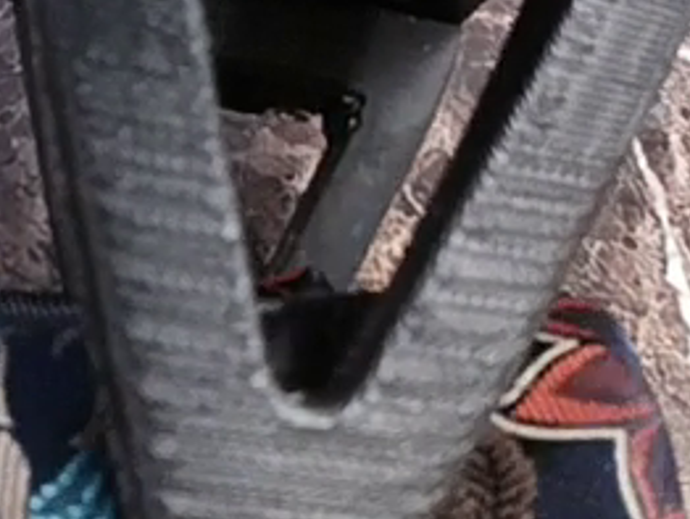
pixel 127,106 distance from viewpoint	5.6 centimeters
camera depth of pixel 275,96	11.6 centimeters
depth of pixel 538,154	6.3 centimeters
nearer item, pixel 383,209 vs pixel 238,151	Pixel 383,209
